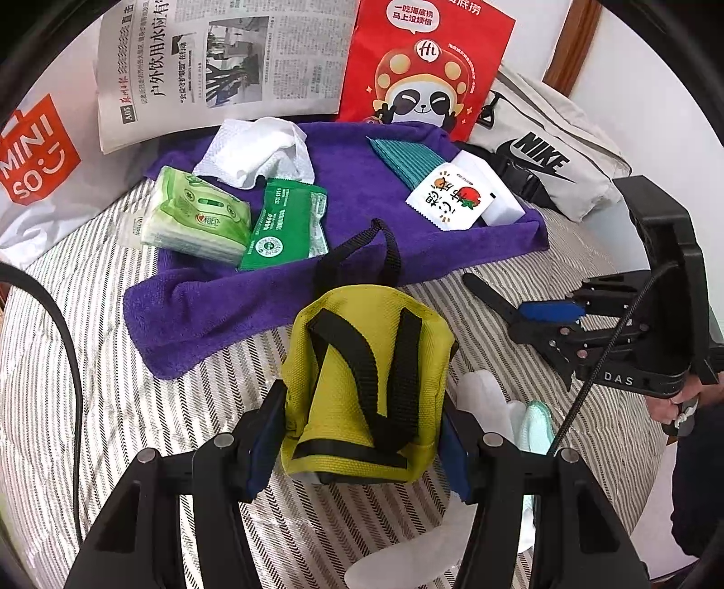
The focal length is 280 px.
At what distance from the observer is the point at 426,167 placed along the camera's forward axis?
0.272 meters

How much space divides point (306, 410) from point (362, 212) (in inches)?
7.10

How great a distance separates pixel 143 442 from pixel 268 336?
10.1 centimetres

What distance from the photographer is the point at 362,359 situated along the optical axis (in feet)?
0.304

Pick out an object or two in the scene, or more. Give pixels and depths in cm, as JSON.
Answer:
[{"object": "purple towel", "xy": [362, 218], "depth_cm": 22.4}, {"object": "teal ribbed cloth", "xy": [403, 159], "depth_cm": 26.9}, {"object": "yellow pouch", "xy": [367, 385], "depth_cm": 8.9}, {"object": "tomato", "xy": [469, 196], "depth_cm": 22.5}, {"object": "dark green wipes packet", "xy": [285, 227], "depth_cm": 17.3}, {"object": "crumpled white tissue", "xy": [258, 152], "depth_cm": 20.4}]

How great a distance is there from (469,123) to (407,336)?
417mm

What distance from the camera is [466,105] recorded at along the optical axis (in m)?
0.304

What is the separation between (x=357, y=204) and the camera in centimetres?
23.4

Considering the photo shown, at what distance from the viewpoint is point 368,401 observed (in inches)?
3.42

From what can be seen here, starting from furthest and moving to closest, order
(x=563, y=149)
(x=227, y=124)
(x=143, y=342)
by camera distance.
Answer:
(x=563, y=149) → (x=227, y=124) → (x=143, y=342)

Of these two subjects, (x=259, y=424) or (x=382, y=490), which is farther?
(x=382, y=490)

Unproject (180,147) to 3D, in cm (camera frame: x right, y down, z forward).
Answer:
(-17.1, -16.1, 19.2)

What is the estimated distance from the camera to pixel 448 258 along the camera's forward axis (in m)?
0.198

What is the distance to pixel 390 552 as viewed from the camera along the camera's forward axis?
104mm

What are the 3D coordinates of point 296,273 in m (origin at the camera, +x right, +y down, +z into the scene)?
(-0.032, -0.021, 0.142)

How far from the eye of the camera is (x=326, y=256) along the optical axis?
0.451 feet

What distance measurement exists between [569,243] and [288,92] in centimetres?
42.2

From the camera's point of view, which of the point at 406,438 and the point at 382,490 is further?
the point at 382,490
